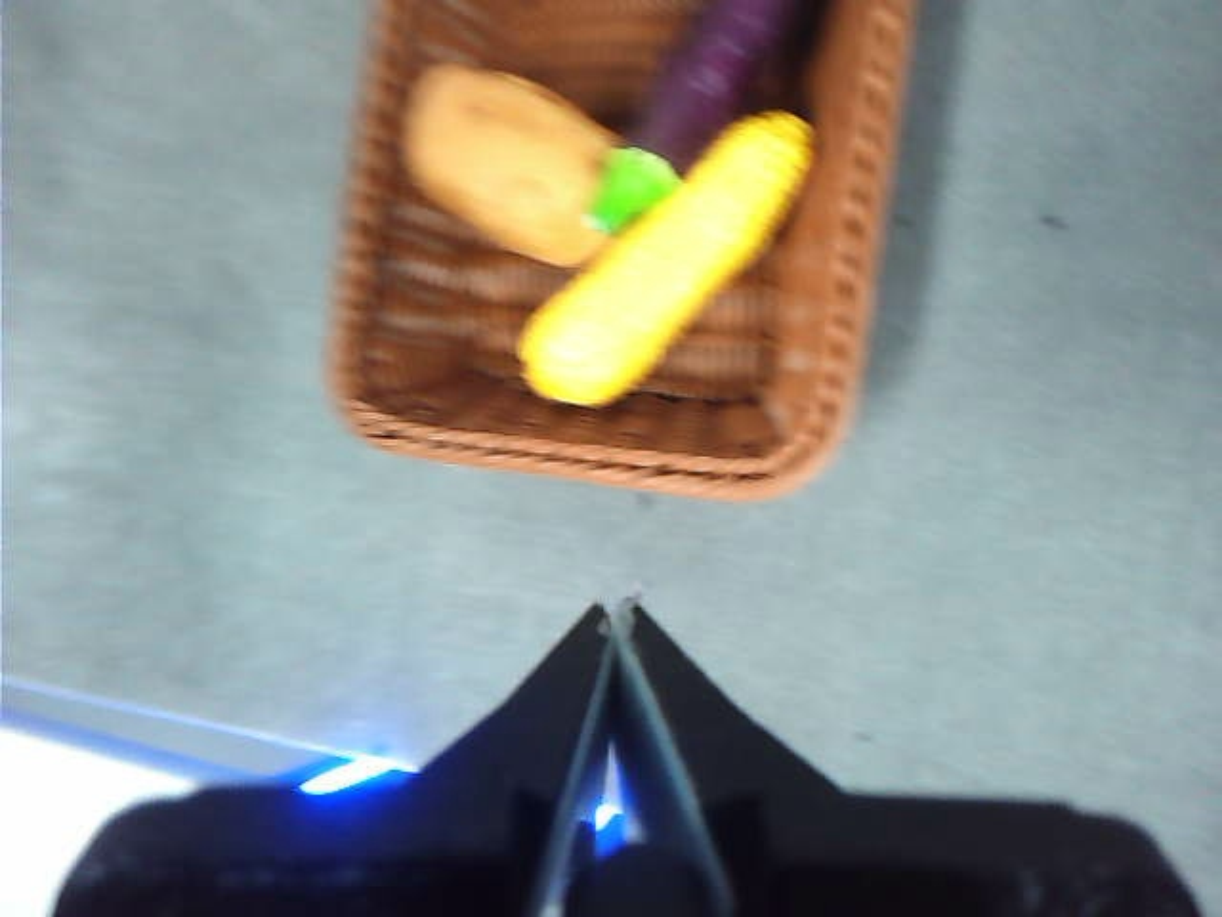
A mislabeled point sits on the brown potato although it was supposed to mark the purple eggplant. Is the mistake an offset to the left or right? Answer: left
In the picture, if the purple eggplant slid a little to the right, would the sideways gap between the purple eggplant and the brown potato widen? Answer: yes
